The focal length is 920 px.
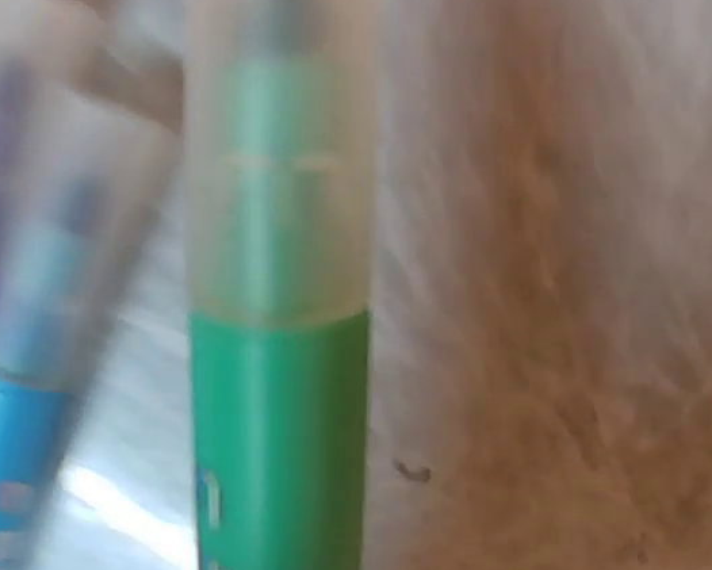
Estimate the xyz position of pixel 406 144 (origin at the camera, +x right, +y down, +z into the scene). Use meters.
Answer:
(0.006, -0.017, 0.108)

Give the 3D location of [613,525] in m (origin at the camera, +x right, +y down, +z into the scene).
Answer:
(0.033, 0.030, 0.110)

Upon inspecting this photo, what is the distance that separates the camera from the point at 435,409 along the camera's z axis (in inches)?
4.38

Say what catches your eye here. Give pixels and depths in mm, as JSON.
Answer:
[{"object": "green plastic felt-tip pen", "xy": [282, 523], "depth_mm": 73}, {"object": "translucent whitish tube cap", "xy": [282, 88], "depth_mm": 72}]

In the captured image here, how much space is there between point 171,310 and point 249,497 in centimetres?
4.6

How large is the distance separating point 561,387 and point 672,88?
3.9 cm

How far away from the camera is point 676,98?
0.103m

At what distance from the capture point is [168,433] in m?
0.116

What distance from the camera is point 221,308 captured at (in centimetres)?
7.2

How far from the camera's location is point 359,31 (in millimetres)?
104

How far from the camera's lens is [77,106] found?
4.31 inches

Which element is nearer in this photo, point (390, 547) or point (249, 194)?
point (249, 194)

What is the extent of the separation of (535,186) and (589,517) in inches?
1.64

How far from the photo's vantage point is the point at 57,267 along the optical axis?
0.105 metres

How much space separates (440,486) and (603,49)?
5.7 centimetres

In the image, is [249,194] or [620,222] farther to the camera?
[620,222]

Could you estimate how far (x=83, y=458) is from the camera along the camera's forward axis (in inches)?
4.67

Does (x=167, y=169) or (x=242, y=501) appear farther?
(x=167, y=169)
